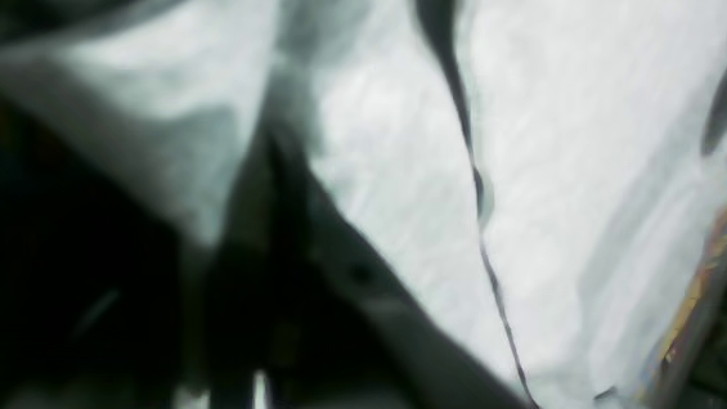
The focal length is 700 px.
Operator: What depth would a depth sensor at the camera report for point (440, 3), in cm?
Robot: 14.8 centimeters
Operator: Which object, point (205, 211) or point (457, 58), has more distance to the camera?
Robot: point (457, 58)
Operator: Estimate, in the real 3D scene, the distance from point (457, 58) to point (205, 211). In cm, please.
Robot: 8.1 centimeters
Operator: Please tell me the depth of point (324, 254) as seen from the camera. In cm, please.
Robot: 8.9 centimeters
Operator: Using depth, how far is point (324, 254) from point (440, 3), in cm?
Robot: 7.8 centimeters
